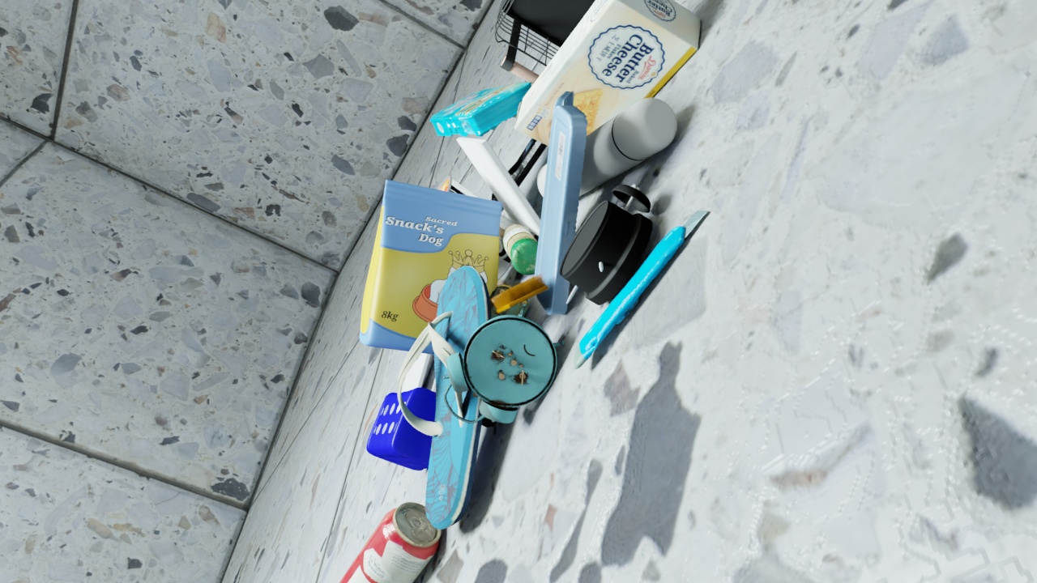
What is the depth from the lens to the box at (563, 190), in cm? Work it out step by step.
Edge pixels: (572, 93), (548, 314)
Actual size parallel to the image plane ~ 22.5 cm
Apparent size = sqrt((572 - 548)**2 + (314 - 93)**2) = 222 px
Focal length ~ 740 px
Depth = focal length * actual size / apparent size = 740 * 22.5 / 222 = 75.0 cm
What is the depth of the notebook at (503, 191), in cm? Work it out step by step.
Edge pixels: (468, 137), (537, 234)
Actual size parallel to the image plane ~ 15.5 cm
Apparent size = sqrt((537 - 468)**2 + (234 - 137)**2) = 119 px
Depth = focal length * actual size / apparent size = 740 * 15.5 / 119 = 96.4 cm
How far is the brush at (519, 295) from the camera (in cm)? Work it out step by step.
Edge pixels: (493, 307), (543, 280)
Actual size parallel to the image plane ~ 5.9 cm
Apparent size = sqrt((543 - 493)**2 + (307 - 280)**2) = 57 px
Depth = focal length * actual size / apparent size = 740 * 5.9 / 57 = 76.6 cm
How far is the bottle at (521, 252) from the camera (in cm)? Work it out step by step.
Edge pixels: (520, 224), (520, 274)
Actual size parallel to the image plane ~ 6.1 cm
Apparent size = 274 - 224 = 50 px
Depth = focal length * actual size / apparent size = 740 * 6.1 / 50 = 90.3 cm
